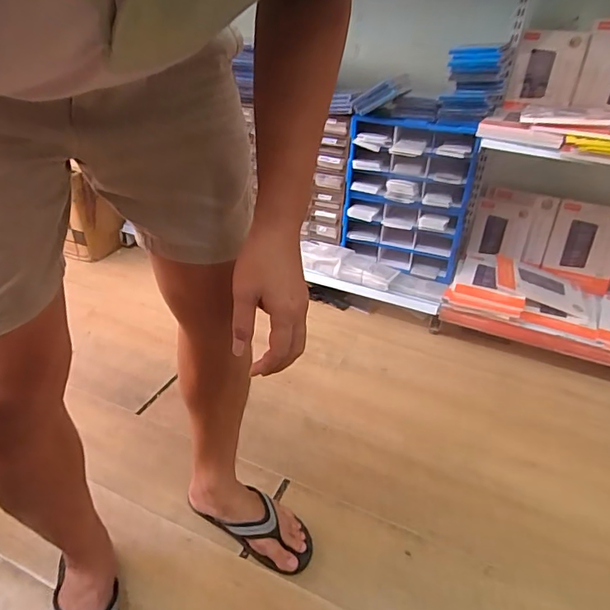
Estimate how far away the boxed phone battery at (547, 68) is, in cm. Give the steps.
Opposite edges: (504, 101), (589, 32)
Actual size ~ 30.1 cm
Apparent size = sqrt((589 - 504)**2 + (101 - 32)**2) = 109 px
Focal length ~ 480 px
Depth = focal length * actual size / apparent size = 480 * 30.1 / 109 = 132.6 cm
